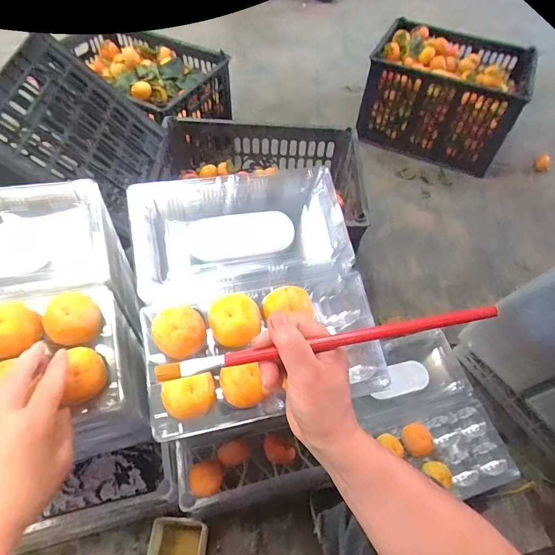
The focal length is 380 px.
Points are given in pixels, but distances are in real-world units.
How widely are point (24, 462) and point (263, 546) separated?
559 mm

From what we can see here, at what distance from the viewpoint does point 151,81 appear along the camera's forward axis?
44.27 inches

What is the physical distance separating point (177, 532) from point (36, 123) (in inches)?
29.46

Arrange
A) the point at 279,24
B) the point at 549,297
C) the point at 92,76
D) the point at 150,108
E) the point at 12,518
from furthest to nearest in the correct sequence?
the point at 279,24, the point at 150,108, the point at 92,76, the point at 549,297, the point at 12,518

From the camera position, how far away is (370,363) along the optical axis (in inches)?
16.71

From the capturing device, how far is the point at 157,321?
0.397 meters

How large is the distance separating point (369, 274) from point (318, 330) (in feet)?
2.507

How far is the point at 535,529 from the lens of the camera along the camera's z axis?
0.746m

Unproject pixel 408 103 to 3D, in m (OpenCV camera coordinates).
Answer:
(0.422, -0.563, 1.239)

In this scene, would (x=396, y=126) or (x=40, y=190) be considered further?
(x=396, y=126)

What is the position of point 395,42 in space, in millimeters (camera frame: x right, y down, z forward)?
(387, -772, 1259)

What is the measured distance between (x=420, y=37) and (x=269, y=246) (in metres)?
1.159

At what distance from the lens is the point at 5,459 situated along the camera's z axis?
0.293m

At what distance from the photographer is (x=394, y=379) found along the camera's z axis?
29.60 inches

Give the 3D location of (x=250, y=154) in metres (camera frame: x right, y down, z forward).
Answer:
(-0.074, -0.331, 1.033)

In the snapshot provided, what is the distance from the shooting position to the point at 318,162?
3.409ft

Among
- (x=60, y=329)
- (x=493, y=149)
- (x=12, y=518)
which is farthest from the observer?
(x=493, y=149)

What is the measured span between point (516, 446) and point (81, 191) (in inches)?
39.88

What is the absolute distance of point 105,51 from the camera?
4.078 ft

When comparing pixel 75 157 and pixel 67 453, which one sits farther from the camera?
pixel 75 157

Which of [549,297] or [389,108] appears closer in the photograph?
[549,297]

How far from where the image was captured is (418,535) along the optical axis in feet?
0.960

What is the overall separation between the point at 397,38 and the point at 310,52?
49.0cm
